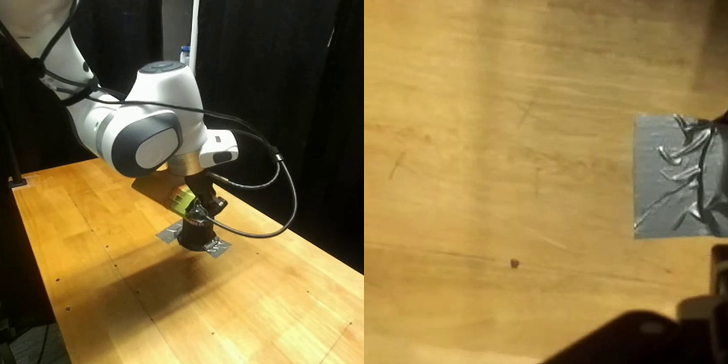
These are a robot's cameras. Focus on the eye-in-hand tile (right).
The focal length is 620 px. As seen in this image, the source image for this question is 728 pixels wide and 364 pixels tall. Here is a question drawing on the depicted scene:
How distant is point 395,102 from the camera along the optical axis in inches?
10.65

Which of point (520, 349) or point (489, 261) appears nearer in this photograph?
point (489, 261)

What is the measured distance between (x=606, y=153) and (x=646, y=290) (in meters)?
0.09

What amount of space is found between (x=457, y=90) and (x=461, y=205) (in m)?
0.06

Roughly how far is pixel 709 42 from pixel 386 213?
0.17 metres

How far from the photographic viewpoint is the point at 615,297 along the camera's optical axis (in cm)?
32.9

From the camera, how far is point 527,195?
0.960ft

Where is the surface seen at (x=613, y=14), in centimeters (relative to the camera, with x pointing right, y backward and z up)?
(2.5, -23.1, 6.3)

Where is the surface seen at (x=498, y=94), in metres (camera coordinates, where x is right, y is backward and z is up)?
(-0.019, -0.260, 0.036)

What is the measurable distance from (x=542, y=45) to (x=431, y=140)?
0.07 metres

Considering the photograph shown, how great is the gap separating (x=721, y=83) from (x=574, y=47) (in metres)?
0.06

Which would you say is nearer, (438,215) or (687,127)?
(687,127)

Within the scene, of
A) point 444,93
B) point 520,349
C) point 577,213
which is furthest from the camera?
point 520,349

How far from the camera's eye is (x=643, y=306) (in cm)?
32.9

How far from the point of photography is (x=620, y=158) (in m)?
0.27

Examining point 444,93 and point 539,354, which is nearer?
point 444,93

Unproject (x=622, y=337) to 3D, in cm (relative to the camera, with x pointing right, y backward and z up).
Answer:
(1.3, -10.8, -2.7)

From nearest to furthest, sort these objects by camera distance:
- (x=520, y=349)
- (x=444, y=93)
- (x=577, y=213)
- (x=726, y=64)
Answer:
(x=726, y=64) < (x=444, y=93) < (x=577, y=213) < (x=520, y=349)

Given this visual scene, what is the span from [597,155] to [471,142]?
0.183ft

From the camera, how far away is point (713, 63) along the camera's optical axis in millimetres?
236

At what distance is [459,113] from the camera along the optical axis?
26.9 cm

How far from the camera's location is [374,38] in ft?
0.83

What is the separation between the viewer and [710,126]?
0.25 meters
